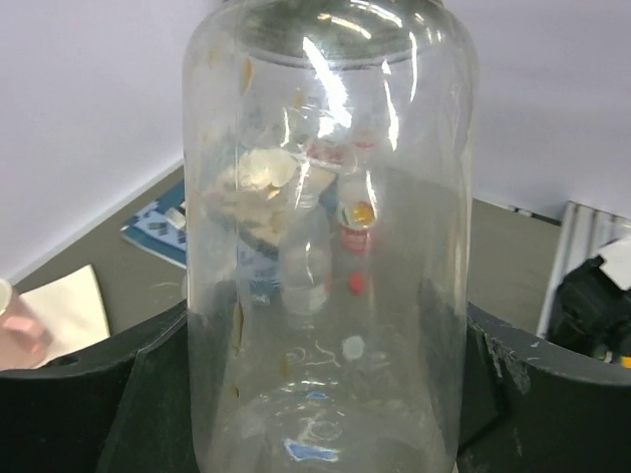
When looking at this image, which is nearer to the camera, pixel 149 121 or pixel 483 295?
pixel 483 295

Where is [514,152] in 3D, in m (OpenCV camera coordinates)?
(0.357, -0.151, 0.693)

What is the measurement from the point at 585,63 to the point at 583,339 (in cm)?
40.1

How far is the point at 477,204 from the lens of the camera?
0.713m

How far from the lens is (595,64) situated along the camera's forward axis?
555mm

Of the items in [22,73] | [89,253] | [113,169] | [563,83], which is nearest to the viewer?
[22,73]

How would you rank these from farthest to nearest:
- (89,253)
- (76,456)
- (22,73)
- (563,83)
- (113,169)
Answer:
(113,169) → (89,253) → (563,83) → (22,73) → (76,456)

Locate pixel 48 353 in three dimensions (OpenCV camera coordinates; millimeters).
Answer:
(-347, 152, 510)

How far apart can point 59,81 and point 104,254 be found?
0.888 ft

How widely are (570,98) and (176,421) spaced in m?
0.712

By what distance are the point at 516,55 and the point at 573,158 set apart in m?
0.202

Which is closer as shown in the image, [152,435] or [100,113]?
[152,435]

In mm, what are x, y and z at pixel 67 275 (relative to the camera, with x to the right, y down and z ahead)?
(-388, 60, 615)

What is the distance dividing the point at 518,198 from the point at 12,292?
806 millimetres

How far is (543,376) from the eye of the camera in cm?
6.2

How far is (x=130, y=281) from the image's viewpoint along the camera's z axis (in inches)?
23.80

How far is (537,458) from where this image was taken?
67 mm

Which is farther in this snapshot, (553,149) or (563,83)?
(553,149)

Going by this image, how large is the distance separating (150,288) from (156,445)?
55.3cm

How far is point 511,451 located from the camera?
7.3 cm

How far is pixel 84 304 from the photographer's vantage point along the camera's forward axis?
0.558m

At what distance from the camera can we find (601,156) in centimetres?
62.7

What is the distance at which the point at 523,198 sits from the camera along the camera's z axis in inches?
29.16
